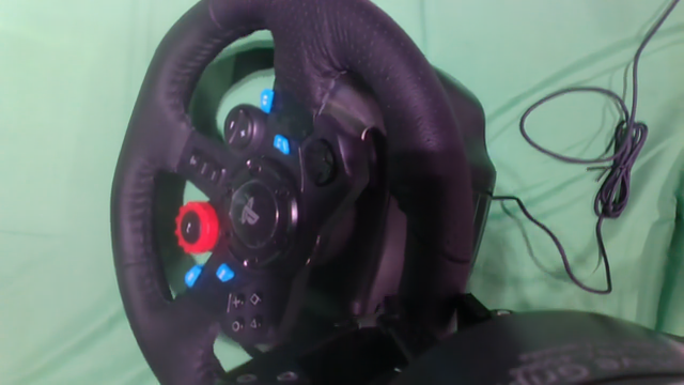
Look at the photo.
Prompt: Please tell me the depth of the surface at (x=18, y=68) as seen from the camera. (Unit: inches)
Response: 15.8 inches

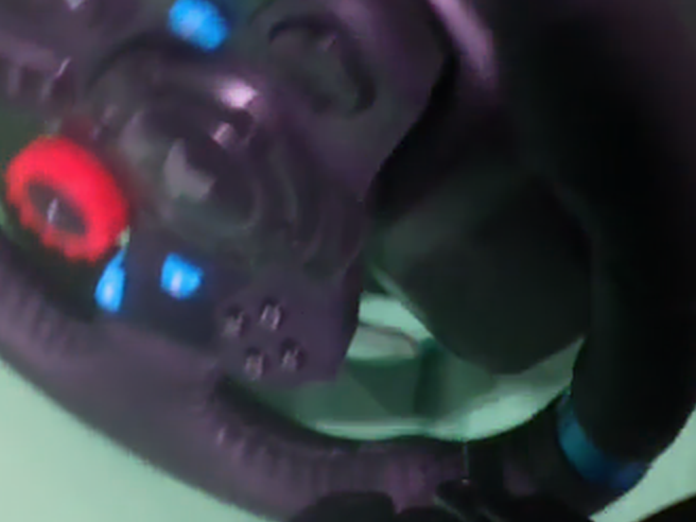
Prompt: Please tell me the depth of the surface at (x=508, y=389) as seen from the camera. (Unit: inches)
Response: 17.1 inches

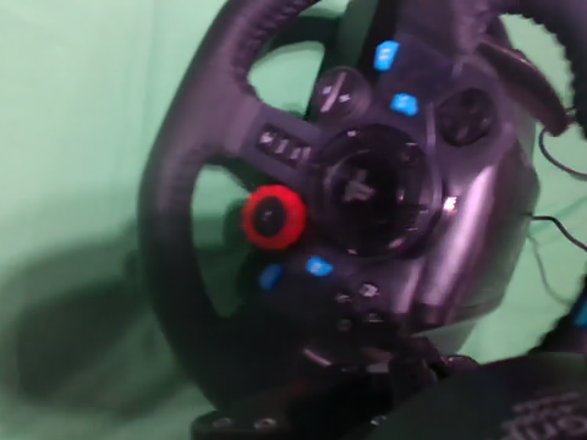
Prompt: Please tell me the depth of the surface at (x=333, y=121) as seen from the camera. (Unit: inches)
Response: 11.7 inches

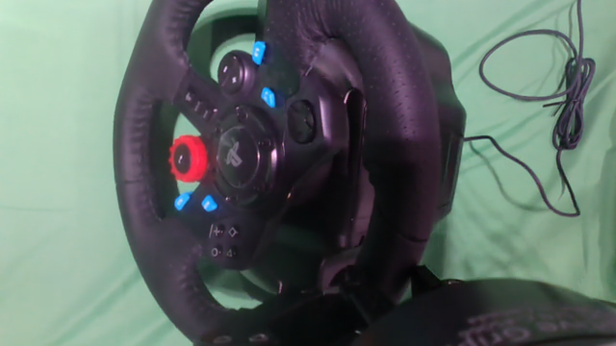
Prompt: Please tell me the depth of the surface at (x=475, y=26) as seen from the camera. (Unit: inches)
Response: 18.5 inches

